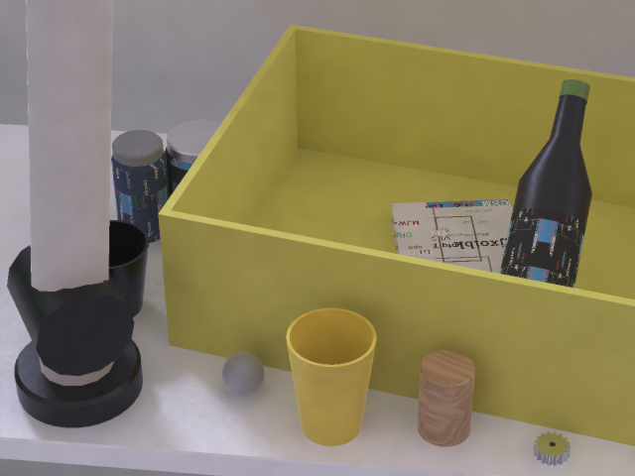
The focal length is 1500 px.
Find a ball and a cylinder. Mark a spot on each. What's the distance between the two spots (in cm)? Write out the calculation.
Ball: at (243, 374), depth ≈ 148.0 cm
Cylinder: at (445, 398), depth ≈ 140.8 cm
Gap across the image ≈ 19.4 cm
Depth gap = 148.0 − 140.8 = 7.2 cm
Straight-line distance = √(gap across the image² + depth gap²) = √(19.4² + 7.2²) = 20.7 cm
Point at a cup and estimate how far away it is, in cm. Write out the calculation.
Location: (330, 386)
Opposite edges: (314, 441), (336, 308)
Span in the image = √((336 − 314)² + (441 − 308)²) = 135 px
Actual span ≈ 13.1 cm
Depth = focal length × actual span ÷ span in the image = 1500 × 13.1 ÷ 135 = 145.6 cm
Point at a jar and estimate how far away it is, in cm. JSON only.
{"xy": [140, 179], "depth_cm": 165.0}
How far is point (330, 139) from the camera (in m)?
1.837
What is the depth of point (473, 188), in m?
1.789
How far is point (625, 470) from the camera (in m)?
1.422
